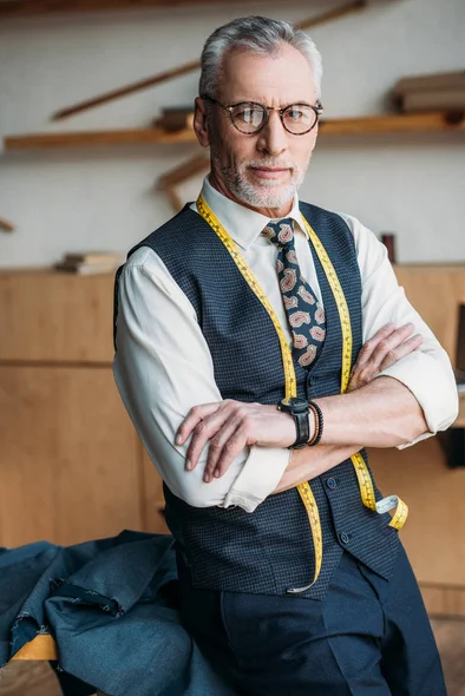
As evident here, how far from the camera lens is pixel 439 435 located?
3.21 meters

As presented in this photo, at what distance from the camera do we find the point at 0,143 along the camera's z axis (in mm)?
4327

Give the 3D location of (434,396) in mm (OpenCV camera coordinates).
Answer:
(366, 89, 1680)

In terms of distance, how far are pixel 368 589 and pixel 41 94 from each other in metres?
3.21

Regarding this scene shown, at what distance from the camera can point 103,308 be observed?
379 centimetres

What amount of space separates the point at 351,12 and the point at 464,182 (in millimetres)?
828

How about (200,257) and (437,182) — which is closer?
(200,257)

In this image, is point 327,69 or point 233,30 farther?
point 327,69

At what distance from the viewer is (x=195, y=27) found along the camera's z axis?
13.0ft

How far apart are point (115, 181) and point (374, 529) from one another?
9.26 ft

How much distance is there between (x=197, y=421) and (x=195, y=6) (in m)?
2.87

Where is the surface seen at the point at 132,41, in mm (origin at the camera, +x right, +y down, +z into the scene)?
(-435, -1334, 4054)

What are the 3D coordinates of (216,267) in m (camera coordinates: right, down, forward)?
(-0.03, -0.15, 1.68)

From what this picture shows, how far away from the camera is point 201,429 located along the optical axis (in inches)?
60.0

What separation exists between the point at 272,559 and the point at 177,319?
443mm

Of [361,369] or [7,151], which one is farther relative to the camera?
[7,151]

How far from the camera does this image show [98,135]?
397 centimetres

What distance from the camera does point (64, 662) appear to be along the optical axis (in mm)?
1699

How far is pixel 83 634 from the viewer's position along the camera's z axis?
1717mm

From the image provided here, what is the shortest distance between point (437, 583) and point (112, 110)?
96.0 inches

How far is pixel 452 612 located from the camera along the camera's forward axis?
3.53 metres
